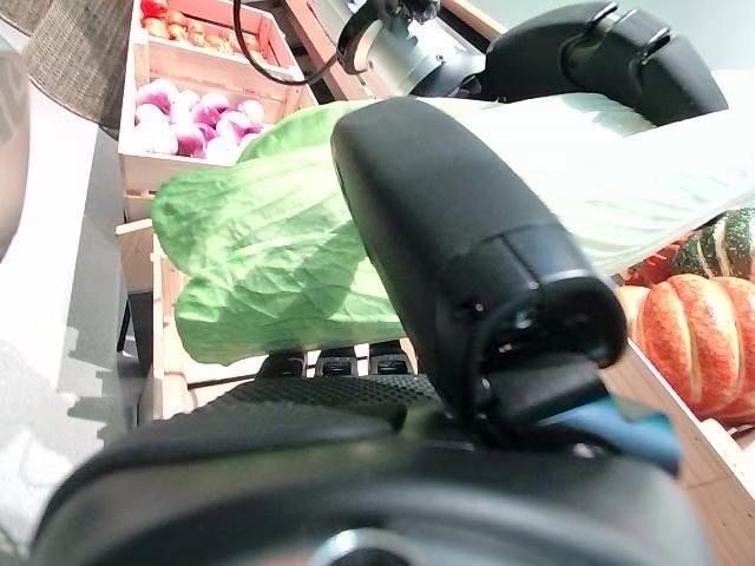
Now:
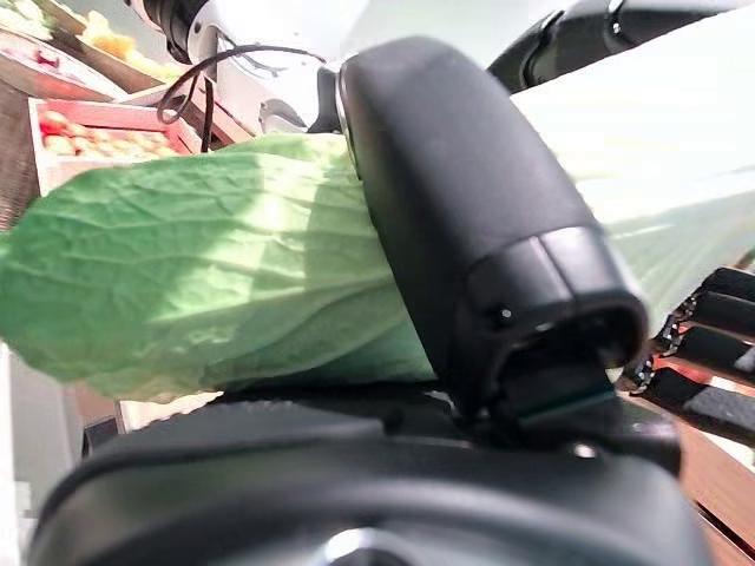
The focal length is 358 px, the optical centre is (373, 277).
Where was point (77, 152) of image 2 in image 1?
[171, 38]
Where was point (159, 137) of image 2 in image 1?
[251, 39]
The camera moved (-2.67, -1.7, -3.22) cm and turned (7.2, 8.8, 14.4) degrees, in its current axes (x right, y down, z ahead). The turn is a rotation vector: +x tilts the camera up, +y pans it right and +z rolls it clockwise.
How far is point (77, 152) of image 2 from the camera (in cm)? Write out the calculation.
In image 1: (171, 38)
Lens distortion: small
With the camera's turn undone = (171, 38) rotated by (-7.2, -8.8, -14.4) degrees = (56, 140)
Shift in x = 56 - 77 = -21 px
Pixels from centre = 56 - 373 = -317 px
Depth = (focal length · move right - pixels from centre · move ahead) / shift = (358 · (-2.67) - (-317) · (-3.22)) / (-21) = (-955.86 - 1020.74) / (-21) = -1976.6 / (-21) = 94.1 cm
